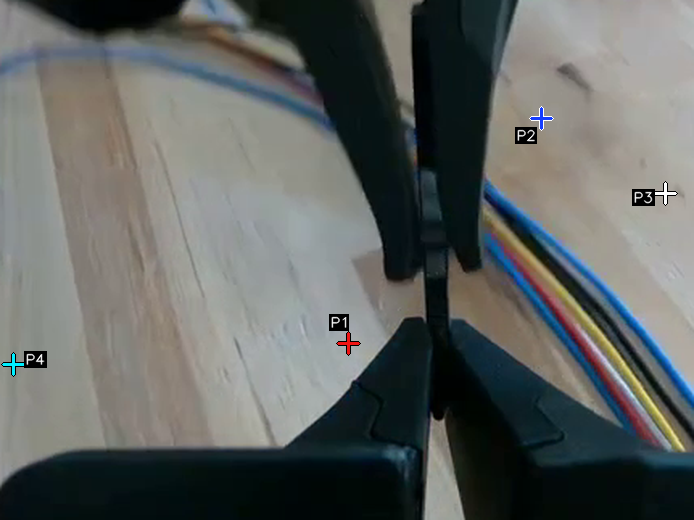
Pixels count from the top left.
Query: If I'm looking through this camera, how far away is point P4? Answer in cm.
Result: 16.8 cm
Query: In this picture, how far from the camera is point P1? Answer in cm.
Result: 16.0 cm
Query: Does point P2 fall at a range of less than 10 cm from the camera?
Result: no
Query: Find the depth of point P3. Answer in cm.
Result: 17.2 cm
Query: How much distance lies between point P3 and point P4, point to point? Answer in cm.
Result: 21.9 cm
